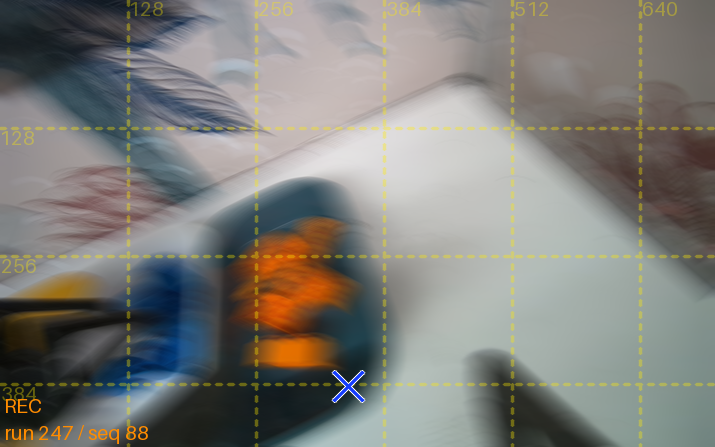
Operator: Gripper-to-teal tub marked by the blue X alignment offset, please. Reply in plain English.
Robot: In the wrist camera view, aligning the jaws with the teal tub marked by the blue X takes a move of 0.2 in to the left and 6.1 in down.
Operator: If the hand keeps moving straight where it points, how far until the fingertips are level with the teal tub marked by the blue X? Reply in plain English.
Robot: Measured along the approach axis, the fingertips are short of the teal tub marked by the blue X by 3.4 in.
